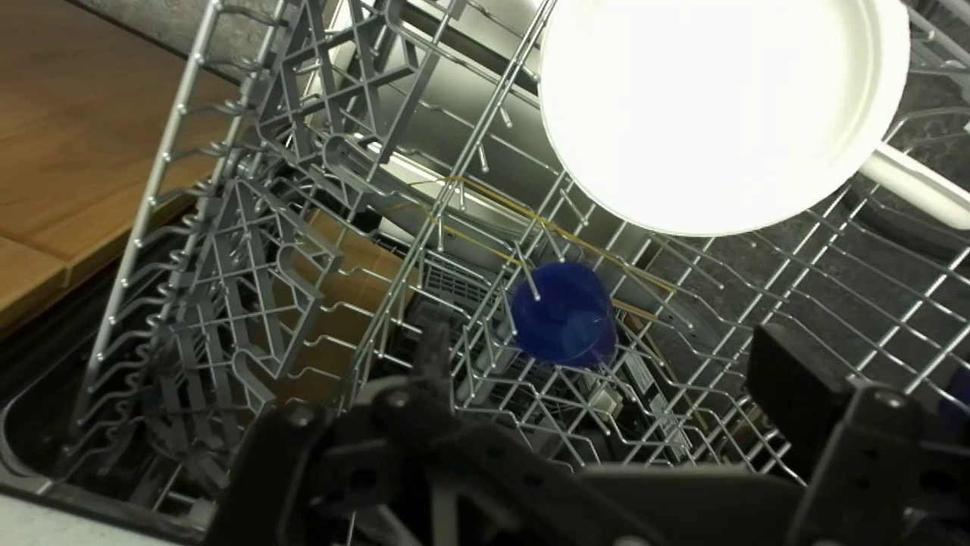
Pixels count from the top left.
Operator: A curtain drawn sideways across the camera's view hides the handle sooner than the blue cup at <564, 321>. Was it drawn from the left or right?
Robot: right
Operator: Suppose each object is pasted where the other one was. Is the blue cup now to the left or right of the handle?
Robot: right
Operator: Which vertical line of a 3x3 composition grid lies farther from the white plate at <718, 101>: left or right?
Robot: left
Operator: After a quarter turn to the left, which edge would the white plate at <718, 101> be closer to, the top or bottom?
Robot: top
